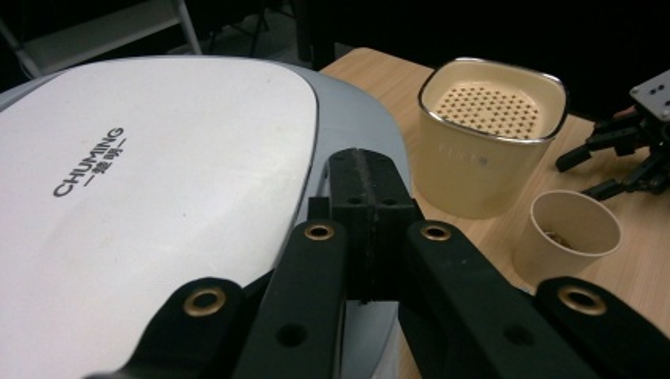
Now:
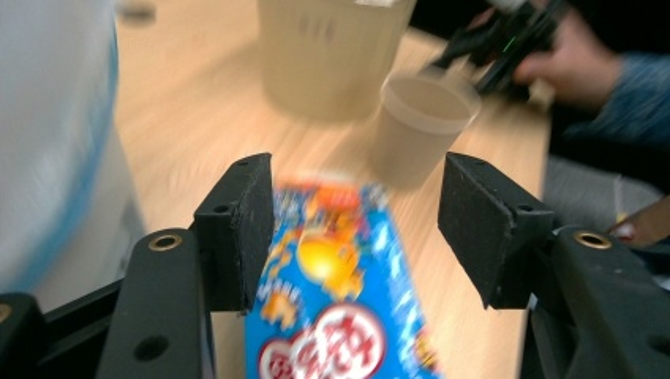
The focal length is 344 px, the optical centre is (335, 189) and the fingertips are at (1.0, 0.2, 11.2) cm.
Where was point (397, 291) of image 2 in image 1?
out of view
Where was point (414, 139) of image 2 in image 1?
[559, 258]
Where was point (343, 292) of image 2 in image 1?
out of view
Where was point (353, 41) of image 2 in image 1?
[499, 167]
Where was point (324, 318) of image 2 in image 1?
out of view
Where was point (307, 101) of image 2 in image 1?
[456, 203]
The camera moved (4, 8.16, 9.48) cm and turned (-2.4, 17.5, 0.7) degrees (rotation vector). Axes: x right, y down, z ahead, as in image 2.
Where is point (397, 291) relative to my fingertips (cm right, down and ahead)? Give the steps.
In image 1: out of view, so can't triangulate
Depth ≈ 22.5 cm
Right of the camera = (x − centre x) × depth / focal length = (397 − 335) × 22.5 / 344 = 4.1 cm
Down from the camera = (y − centre y) × depth / focal length = (291 − 189) × 22.5 / 344 = 6.7 cm
Offset = (right, down, depth) − fingertips = (4.1, 6.7, 22.5) − (1.0, 0.2, 11.2) = (3.1, 6.5, 11.3) cm
Between the fingers? no
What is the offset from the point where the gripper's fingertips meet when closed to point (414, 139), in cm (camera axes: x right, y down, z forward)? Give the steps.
In image 1: (559, 258)
Lens distortion: small
Without the rotation = (559, 258) rotated by (2.4, -17.5, -0.7) degrees = (431, 233)
Shift in y = 233 − 139 = 94 px
Pixels from centre = 233 − 189 = 44 px
Depth = (focal length × move down − pixels from centre × move ahead) / shift = (344 × 8.16 − 44 × 9.48) / 94 = (2807.04 − 417.12) / 94 = 2389.92 / 94 = 25.4 cm
Right of the camera = (x − centre x) × depth / focal length = (414 − 335) × 25.4 / 344 = 5.8 cm
Down from the camera = (y − centre y) × depth / focal length = (139 − 189) × 25.4 / 344 = -3.7 cm
Offset = (right, down, depth) − fingertips = (5.8, -3.7, 25.4) − (1.0, 0.2, 11.2) = (4.8, -3.9, 14.2) cm
Between the fingers? no
